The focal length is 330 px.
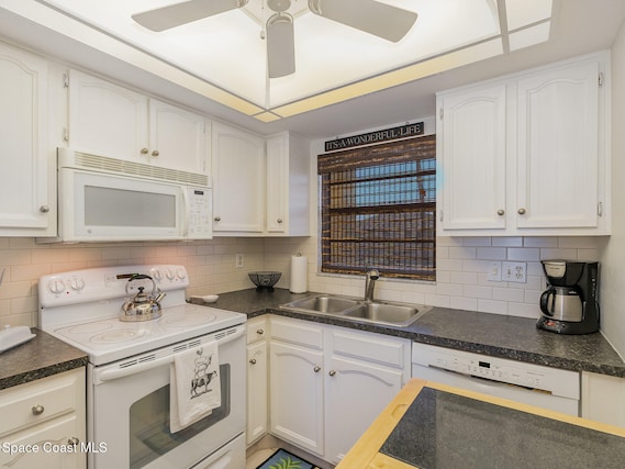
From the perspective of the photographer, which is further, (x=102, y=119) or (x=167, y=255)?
(x=167, y=255)

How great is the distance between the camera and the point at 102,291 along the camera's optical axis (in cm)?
177

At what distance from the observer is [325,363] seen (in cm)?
191

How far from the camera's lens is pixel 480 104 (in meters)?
1.74

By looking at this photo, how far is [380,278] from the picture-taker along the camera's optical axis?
2399mm

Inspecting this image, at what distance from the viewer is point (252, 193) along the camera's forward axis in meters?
2.48

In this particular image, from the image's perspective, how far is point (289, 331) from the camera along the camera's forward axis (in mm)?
2045

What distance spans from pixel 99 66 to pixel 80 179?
1.83 ft

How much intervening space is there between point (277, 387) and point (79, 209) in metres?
1.52

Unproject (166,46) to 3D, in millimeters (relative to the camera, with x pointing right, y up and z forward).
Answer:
(-734, 942, 1635)

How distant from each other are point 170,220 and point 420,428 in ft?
5.33

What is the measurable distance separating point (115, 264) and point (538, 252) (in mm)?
2449

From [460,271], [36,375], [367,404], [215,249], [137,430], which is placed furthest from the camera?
[215,249]

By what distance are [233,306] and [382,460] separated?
1.58 m

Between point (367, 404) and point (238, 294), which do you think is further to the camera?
point (238, 294)

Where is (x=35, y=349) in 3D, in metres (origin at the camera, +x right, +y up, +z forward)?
(-1.13, -0.47, 1.32)

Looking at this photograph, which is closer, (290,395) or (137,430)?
(137,430)

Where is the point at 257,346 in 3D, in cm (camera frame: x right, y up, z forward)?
(-35, -70, 205)

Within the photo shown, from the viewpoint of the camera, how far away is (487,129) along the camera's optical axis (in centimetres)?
172

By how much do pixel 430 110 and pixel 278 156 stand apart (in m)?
1.14

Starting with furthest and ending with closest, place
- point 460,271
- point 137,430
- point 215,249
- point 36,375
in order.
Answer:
point 215,249
point 460,271
point 137,430
point 36,375

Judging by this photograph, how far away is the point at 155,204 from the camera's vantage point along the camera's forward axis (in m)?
1.81

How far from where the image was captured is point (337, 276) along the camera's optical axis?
2.61 meters
